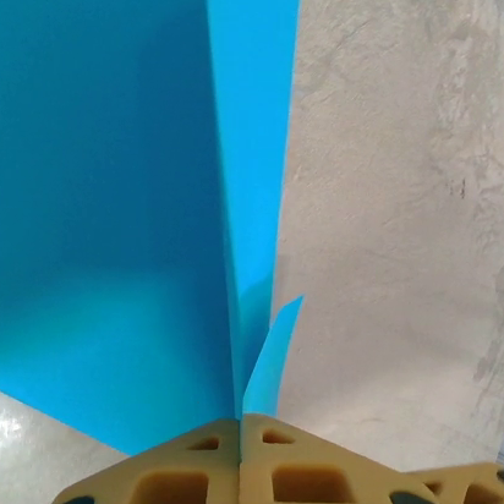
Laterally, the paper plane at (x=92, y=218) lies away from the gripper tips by 33 mm left.
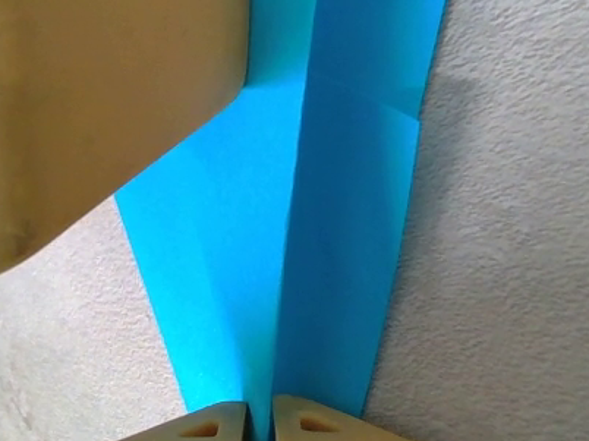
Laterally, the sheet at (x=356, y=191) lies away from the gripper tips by 12 mm right.
